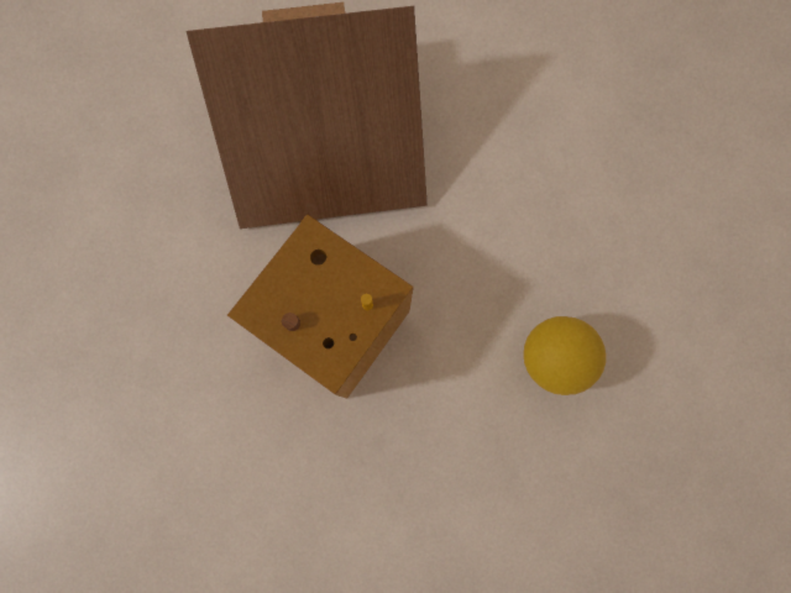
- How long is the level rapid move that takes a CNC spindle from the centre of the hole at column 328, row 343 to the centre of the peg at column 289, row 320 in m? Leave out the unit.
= 0.024
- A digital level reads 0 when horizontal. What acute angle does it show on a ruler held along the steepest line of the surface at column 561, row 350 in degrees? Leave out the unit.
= 21
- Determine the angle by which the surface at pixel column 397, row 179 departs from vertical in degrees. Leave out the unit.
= 46
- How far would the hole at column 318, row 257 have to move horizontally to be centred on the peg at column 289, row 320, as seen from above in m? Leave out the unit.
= 0.043
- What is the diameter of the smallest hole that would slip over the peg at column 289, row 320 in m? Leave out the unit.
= 0.009
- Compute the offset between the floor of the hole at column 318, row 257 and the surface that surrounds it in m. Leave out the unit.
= 0.010
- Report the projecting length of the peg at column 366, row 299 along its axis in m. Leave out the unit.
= 0.016
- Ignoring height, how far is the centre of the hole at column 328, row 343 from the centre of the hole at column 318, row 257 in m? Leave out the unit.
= 0.052
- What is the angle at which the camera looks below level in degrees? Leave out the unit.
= 77
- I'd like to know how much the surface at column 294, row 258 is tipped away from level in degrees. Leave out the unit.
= 0
